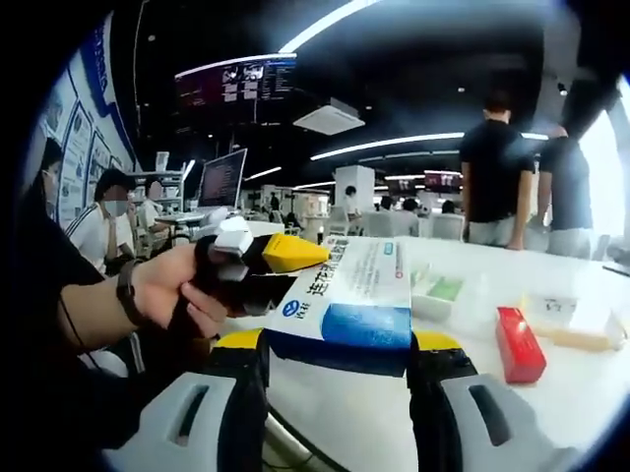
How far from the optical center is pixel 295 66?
0.618m

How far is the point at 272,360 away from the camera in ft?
0.586

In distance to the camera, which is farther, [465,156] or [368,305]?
[465,156]

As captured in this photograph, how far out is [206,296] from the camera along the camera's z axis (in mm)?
160

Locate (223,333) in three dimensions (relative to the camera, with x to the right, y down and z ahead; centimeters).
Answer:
(-13.5, 11.9, 21.2)

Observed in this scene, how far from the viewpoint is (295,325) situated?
0.336 feet

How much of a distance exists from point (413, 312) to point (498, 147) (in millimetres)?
1043

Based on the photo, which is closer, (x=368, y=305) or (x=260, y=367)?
(x=260, y=367)

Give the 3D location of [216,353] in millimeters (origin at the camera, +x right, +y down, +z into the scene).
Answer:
(-53, 53, 73)

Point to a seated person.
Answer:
[103,211]

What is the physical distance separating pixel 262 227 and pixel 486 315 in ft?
6.672

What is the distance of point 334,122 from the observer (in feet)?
10.454

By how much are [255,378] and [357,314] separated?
0.207 ft

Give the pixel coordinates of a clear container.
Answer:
(438,292)

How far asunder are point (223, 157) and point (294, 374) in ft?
2.823

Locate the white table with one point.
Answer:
[591,393]

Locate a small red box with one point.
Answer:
[519,344]

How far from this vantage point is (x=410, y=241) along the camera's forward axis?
100.7 centimetres

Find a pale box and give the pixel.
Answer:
(571, 317)

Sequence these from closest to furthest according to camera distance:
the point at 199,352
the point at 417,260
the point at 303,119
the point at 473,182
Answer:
the point at 199,352 → the point at 417,260 → the point at 473,182 → the point at 303,119

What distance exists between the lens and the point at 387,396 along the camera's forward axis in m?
0.132

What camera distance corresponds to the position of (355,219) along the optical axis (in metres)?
3.301
